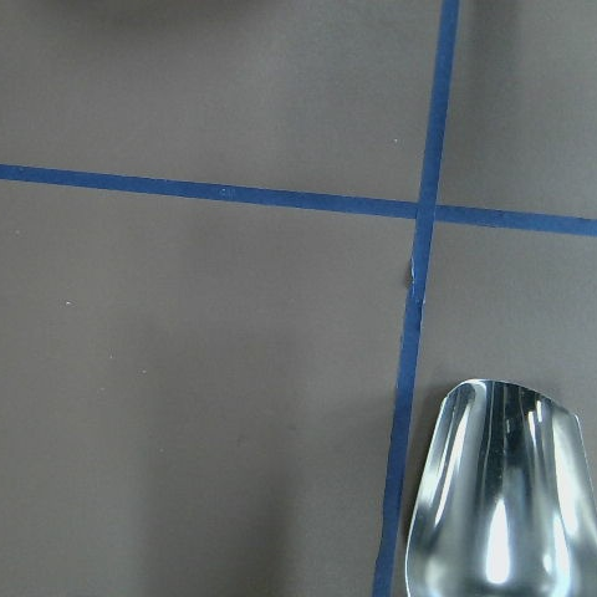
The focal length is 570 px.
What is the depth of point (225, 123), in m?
0.363
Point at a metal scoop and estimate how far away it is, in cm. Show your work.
Location: (500, 499)
Edges: (418, 488), (591, 488)
Size in the image = 591 − 418 = 173 px
Physical size ≈ 9.1 cm
Depth = focal length × physical size / size in the image = 570 × 9.1 / 173 = 30.0 cm
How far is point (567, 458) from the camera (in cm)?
31.0
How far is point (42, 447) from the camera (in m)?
0.366
